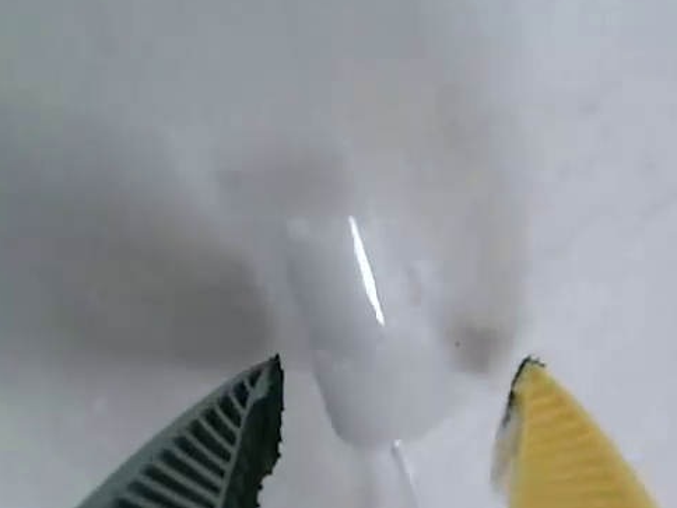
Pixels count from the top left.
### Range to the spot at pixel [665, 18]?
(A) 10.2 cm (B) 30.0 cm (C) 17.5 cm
A

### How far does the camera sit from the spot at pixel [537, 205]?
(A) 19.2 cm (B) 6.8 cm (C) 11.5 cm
C

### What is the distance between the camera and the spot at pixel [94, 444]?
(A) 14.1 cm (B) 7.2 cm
A

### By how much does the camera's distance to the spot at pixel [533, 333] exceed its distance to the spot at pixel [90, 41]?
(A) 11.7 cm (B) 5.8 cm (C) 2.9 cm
C

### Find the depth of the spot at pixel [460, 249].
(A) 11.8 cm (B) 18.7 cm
A

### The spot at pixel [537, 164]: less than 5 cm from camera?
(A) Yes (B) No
B

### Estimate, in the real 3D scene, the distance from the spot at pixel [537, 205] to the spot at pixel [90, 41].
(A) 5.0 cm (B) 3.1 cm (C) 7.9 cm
C

